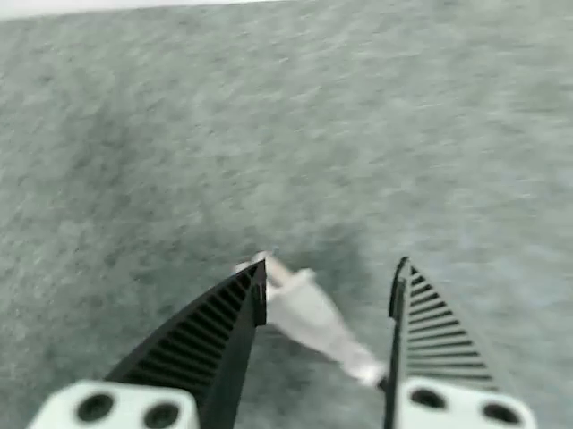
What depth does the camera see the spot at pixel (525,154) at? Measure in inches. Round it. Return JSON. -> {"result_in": 5}
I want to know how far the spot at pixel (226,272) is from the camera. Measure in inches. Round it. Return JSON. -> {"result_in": 5}
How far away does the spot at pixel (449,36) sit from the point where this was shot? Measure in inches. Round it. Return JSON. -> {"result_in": 6}
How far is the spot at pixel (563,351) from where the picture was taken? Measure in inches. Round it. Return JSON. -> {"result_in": 4}
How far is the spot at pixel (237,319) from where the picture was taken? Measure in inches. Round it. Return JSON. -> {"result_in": 4}
